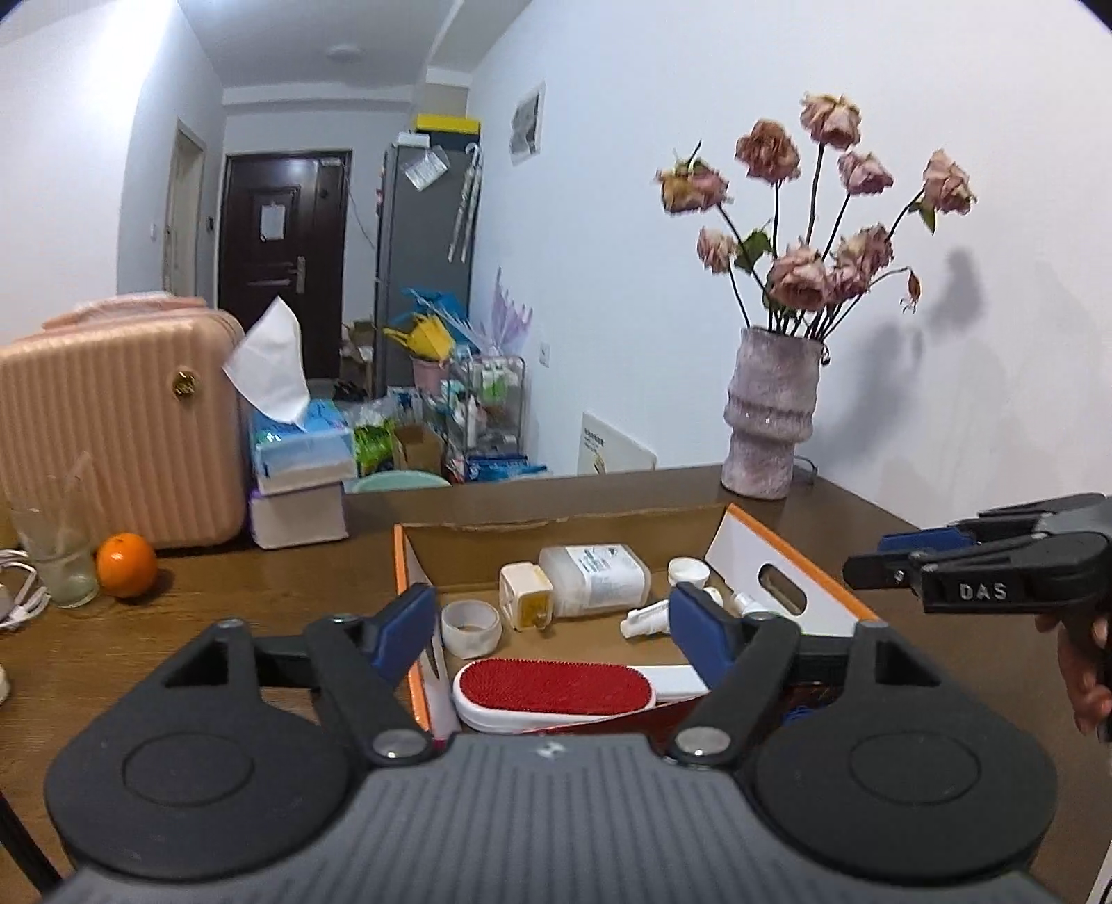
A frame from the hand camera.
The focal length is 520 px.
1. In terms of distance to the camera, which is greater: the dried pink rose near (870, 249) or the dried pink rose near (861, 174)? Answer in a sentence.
The dried pink rose near (870, 249) is farther.
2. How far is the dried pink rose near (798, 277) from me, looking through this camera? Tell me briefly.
18 inches or so.
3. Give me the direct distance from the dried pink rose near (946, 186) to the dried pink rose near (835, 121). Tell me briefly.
Somewhere around 6 inches.
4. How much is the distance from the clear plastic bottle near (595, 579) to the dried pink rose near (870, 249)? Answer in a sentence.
That's roughly 20 inches.
